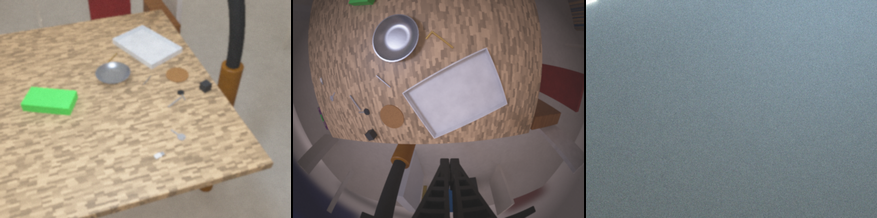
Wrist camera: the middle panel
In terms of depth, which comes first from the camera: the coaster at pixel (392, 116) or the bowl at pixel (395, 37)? the bowl
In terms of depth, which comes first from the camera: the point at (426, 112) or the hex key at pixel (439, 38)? the hex key at pixel (439, 38)
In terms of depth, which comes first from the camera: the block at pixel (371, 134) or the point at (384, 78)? the point at (384, 78)
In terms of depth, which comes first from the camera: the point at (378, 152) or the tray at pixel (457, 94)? the tray at pixel (457, 94)
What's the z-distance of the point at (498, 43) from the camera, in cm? 26.1 cm
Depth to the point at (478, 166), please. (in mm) 1759 mm
